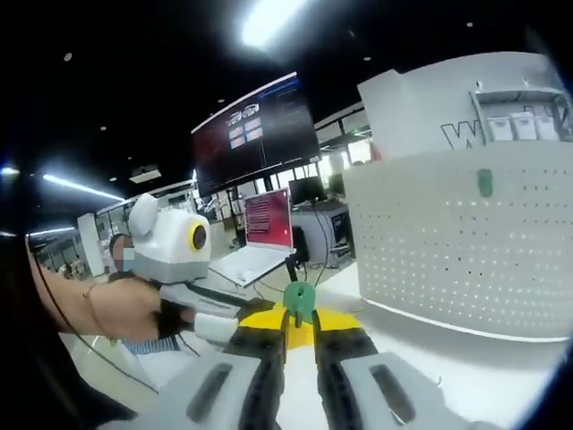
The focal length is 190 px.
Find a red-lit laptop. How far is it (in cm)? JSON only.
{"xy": [264, 224], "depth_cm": 83.1}
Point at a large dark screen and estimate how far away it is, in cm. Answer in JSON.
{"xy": [255, 125], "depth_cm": 63.2}
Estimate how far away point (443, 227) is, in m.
0.269
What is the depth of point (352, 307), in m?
0.484
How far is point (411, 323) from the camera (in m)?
0.343
